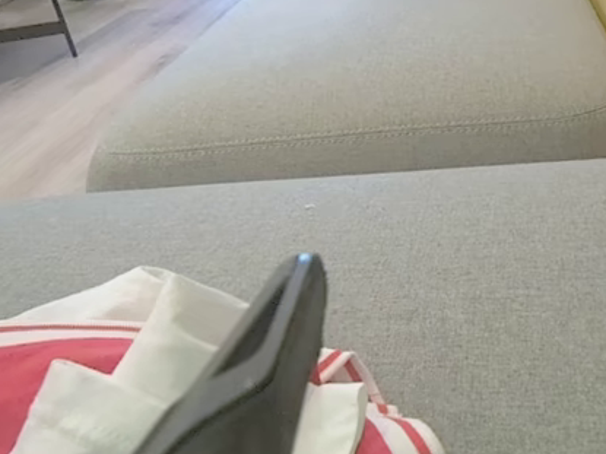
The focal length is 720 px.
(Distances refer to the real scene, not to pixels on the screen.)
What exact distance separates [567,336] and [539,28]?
56.9 centimetres

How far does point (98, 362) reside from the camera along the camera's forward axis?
10.50 inches

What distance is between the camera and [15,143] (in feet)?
6.09

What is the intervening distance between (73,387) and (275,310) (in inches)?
5.52

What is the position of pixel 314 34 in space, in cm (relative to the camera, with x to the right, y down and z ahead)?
(1.5, -22.2, 84.0)

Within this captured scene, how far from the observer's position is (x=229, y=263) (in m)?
0.41

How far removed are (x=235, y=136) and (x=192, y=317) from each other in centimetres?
49.7

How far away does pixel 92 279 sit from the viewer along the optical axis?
16.92 inches

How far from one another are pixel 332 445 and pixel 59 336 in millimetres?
114

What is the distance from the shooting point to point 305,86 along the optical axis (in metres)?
0.73

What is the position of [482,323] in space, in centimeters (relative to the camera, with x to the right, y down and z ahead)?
(8.0, 4.4, 31.5)

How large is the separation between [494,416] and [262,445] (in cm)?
20.5

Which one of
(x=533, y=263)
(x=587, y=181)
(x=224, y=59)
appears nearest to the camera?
(x=533, y=263)

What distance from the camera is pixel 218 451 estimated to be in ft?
0.26

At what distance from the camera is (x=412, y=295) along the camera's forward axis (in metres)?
0.34

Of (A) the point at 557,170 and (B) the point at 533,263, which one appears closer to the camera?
(B) the point at 533,263

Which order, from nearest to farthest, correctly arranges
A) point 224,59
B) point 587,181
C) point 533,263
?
point 533,263 < point 587,181 < point 224,59

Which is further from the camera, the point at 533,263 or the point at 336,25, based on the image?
the point at 336,25

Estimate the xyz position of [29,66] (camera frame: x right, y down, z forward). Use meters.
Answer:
(-0.831, -0.503, 2.456)

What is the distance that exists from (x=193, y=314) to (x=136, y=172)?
1.728 feet

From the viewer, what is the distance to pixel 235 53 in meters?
0.84

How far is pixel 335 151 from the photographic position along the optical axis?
0.68 m
